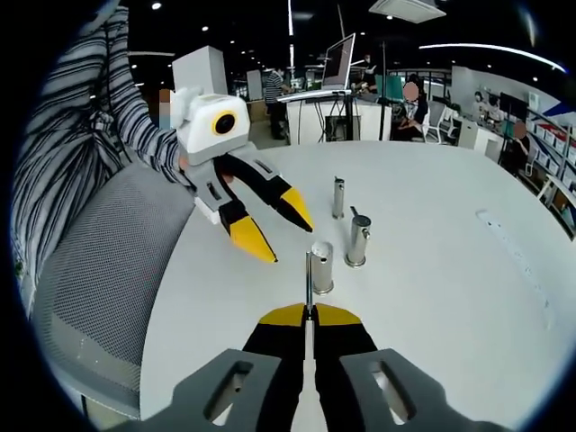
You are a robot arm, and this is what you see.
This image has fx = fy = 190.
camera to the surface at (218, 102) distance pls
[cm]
14.0 cm
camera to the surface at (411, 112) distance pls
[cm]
176.5 cm
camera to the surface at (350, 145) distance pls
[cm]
56.6 cm
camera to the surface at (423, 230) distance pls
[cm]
25.3 cm
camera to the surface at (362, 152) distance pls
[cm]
51.3 cm
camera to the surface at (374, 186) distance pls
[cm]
35.9 cm
